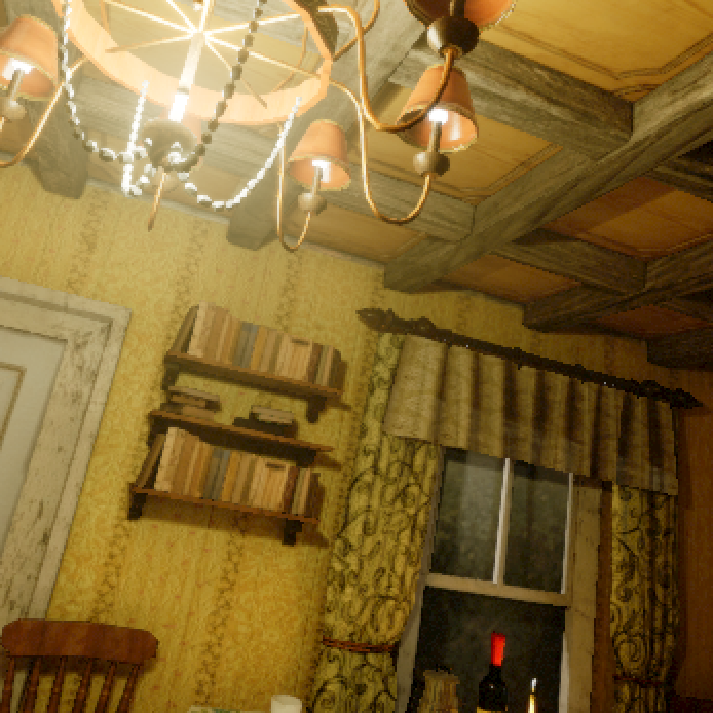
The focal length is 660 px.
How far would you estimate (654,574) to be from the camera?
11.7 feet

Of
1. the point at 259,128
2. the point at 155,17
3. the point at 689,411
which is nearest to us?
the point at 155,17

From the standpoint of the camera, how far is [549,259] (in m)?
2.72

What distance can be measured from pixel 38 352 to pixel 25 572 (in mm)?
884

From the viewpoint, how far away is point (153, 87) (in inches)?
48.6

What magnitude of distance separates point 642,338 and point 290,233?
2.18 metres

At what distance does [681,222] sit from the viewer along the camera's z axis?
96.7 inches

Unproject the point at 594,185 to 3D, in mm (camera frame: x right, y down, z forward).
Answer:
(748, -547, 2046)

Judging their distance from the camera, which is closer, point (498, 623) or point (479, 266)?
point (479, 266)

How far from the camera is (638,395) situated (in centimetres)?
361

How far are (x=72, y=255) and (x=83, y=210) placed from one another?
0.72 feet

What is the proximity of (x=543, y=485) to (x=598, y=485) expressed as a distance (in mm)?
301

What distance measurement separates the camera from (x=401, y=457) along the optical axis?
3156 mm

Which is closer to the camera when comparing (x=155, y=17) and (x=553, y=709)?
(x=155, y=17)

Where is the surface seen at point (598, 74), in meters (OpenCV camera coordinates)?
(0.65, -0.76, 1.71)

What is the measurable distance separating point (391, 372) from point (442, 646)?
4.38ft

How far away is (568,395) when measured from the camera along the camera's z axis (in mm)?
3469

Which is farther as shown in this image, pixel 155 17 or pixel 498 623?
pixel 498 623

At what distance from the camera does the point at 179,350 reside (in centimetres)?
277

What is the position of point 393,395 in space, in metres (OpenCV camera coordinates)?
(0.17, 0.16, 3.10)

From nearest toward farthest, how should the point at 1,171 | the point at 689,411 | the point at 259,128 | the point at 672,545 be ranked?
the point at 259,128, the point at 1,171, the point at 672,545, the point at 689,411

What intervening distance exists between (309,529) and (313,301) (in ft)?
3.51

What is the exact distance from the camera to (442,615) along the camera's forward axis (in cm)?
335
